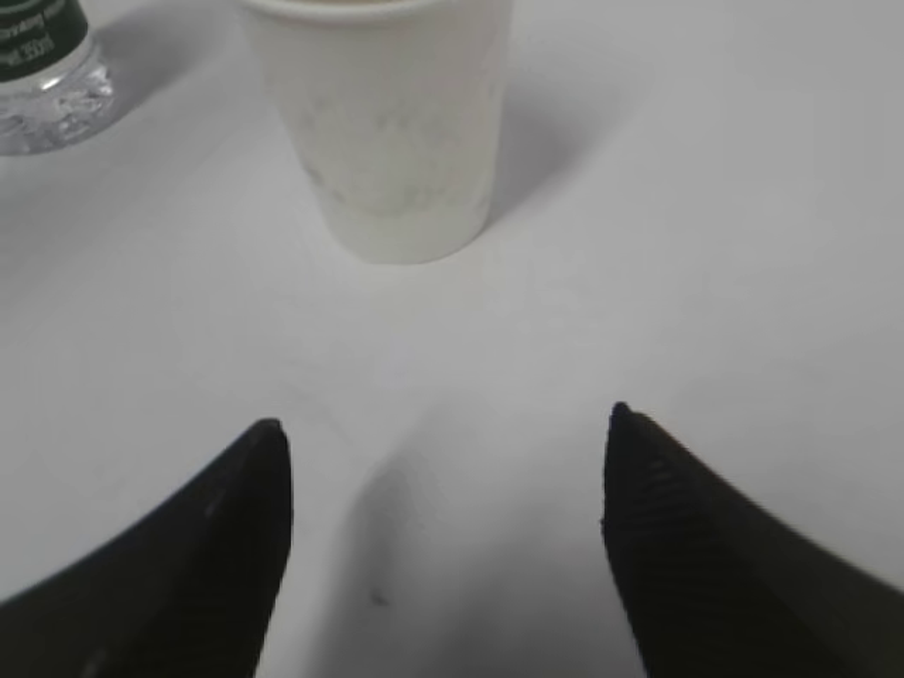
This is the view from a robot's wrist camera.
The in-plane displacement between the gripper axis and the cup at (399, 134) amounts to 1.0 centimeters left and 4.5 centimeters up.
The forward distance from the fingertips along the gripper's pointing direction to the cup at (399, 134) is 6.3 centimeters.
